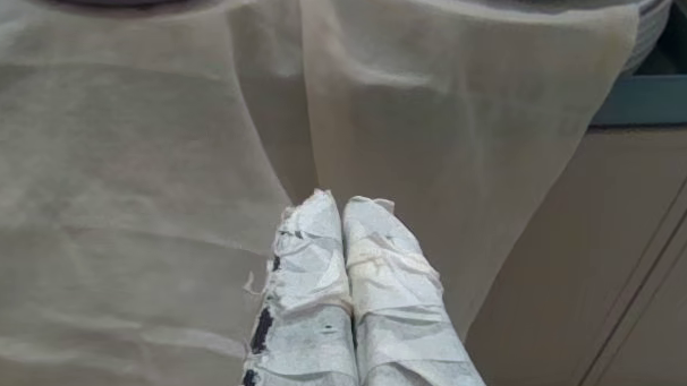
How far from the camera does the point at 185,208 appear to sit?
48.5 cm

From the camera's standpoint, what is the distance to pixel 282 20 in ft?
1.59

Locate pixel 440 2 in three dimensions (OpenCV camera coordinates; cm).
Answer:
(6.0, -12.0, 49.2)

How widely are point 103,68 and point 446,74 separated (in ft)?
0.70

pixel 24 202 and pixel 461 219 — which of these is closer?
pixel 24 202

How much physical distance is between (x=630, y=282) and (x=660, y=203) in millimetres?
97

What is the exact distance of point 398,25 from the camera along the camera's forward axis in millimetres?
493

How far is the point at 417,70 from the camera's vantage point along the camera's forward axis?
19.28 inches

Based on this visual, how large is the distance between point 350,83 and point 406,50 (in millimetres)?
42

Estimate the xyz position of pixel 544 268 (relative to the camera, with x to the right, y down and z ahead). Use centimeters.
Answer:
(16.8, 6.5, 63.3)

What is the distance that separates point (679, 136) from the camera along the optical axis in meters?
0.55

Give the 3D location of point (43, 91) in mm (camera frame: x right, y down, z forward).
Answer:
(-184, -62, 444)

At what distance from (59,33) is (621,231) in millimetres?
449

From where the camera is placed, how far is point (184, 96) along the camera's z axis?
1.506ft

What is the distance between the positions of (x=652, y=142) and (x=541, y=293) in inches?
6.68

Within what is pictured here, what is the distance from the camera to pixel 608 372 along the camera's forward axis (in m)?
0.77

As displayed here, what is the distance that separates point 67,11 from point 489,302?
417 millimetres

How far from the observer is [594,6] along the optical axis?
50.2 cm

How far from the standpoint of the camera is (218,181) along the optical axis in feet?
1.59

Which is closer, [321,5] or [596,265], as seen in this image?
[321,5]
